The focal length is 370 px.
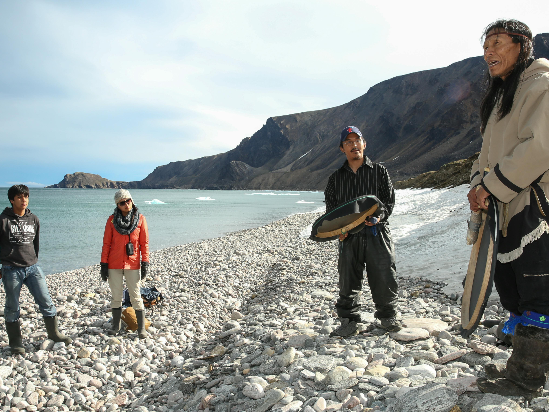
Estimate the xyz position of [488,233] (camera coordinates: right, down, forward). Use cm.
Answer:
(142, 18, 250)

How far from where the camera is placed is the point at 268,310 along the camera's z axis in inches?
254

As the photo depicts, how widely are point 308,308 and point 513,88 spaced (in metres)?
4.63

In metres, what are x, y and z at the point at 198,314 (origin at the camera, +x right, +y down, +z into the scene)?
(-1.41, 2.01, 6.84)

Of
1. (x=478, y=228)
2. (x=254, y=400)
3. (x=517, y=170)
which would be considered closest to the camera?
(x=517, y=170)

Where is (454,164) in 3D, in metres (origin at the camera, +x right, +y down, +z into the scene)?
(15.95, -3.66, 33.58)

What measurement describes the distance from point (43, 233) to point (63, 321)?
76.7 feet

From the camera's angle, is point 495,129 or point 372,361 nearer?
point 495,129

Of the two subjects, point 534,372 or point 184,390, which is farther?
point 184,390

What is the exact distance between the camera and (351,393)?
292cm

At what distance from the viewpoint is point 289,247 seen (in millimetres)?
15161

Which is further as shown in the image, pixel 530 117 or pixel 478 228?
pixel 478 228

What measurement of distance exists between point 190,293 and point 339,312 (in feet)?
14.7

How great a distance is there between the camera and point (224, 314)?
7.09 metres

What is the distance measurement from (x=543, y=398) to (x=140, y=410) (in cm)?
349

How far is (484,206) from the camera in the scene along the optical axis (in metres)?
2.51

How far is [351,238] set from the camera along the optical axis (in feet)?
13.6

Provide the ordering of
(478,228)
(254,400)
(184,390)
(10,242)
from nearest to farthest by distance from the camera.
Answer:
(478,228)
(254,400)
(184,390)
(10,242)

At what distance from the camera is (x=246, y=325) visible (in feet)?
18.8

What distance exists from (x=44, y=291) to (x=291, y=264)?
23.5 ft

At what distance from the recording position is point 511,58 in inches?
98.3

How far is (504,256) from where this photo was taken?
2.41 meters

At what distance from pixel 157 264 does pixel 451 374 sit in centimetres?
1144
